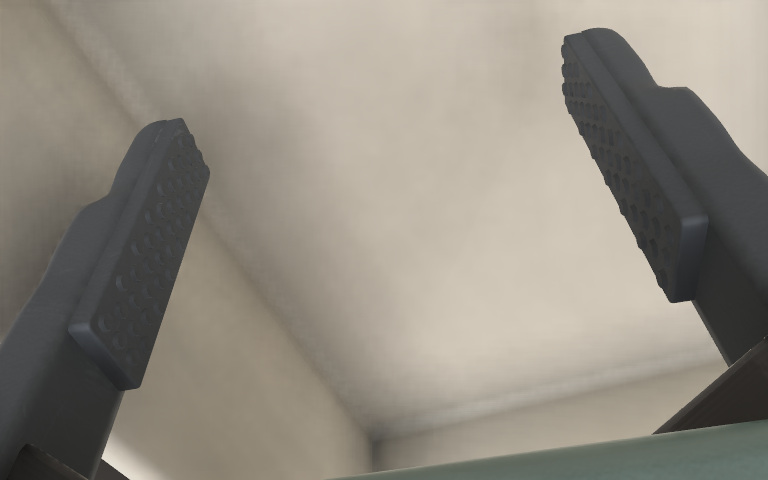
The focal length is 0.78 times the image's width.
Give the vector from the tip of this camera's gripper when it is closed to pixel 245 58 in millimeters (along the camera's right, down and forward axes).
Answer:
(-33, -18, 22)

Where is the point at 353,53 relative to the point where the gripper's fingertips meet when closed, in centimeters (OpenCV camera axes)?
(-0.6, -1.9, 2.2)

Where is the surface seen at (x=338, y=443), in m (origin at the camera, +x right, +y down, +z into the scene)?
(-0.017, 0.077, 0.228)

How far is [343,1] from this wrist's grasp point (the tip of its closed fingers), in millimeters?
33

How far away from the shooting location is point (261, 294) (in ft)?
0.67

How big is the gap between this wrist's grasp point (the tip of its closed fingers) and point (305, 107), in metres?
0.04

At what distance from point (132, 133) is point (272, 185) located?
0.04 m

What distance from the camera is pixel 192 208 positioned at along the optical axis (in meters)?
0.13

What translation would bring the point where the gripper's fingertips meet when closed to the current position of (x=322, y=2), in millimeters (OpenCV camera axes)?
(-13, -29, 14)

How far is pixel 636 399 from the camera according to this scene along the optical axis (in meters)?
0.24

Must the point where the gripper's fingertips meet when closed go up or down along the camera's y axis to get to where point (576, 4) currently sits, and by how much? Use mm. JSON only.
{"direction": "up", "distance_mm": 29}

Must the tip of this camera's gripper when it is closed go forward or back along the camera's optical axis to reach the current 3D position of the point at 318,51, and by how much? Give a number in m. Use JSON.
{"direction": "forward", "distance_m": 0.022}

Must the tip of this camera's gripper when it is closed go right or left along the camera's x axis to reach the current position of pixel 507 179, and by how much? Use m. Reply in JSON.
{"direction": "right", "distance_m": 0.039}

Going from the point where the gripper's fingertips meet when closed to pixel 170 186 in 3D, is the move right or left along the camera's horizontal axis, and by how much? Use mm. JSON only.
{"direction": "left", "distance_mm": 40}

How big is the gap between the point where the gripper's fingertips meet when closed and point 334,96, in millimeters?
33

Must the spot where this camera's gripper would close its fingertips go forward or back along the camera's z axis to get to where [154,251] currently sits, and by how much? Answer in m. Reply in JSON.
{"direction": "back", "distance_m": 0.023}

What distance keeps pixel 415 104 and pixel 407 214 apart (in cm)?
3.8

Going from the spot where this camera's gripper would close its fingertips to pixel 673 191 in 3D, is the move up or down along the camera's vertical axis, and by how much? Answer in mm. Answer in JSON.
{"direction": "down", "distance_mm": 22}

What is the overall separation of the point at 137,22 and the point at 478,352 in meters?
0.16

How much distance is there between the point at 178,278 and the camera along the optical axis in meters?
0.16
